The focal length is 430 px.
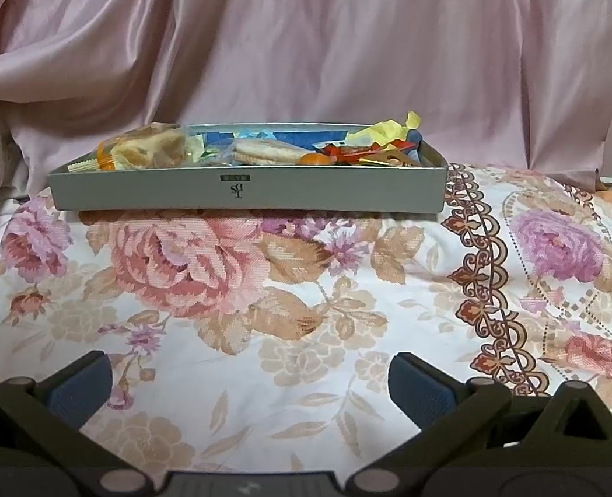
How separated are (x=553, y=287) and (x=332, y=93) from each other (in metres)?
0.409

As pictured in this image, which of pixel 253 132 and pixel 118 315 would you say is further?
pixel 253 132

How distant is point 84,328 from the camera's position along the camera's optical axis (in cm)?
30.7

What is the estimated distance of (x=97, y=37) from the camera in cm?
42.9

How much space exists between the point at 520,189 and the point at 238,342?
298 millimetres

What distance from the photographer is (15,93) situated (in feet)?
1.269

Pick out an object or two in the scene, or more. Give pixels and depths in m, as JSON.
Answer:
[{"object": "snacks", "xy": [245, 149], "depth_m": 0.353}]

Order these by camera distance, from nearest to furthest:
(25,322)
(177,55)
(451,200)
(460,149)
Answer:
(25,322), (451,200), (177,55), (460,149)

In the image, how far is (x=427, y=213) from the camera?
329 millimetres

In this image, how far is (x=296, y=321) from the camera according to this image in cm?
31.7

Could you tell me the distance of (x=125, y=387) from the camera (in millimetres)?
257

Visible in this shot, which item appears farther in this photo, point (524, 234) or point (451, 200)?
point (451, 200)

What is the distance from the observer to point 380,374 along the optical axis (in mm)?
274

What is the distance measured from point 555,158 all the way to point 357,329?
0.537m

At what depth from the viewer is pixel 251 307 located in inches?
12.98

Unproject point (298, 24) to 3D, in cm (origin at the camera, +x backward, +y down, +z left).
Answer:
(-56.9, -32.5, 0.2)

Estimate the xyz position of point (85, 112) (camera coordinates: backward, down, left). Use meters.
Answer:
(-0.492, -0.180, 0.283)

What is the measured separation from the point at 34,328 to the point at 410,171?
324 mm
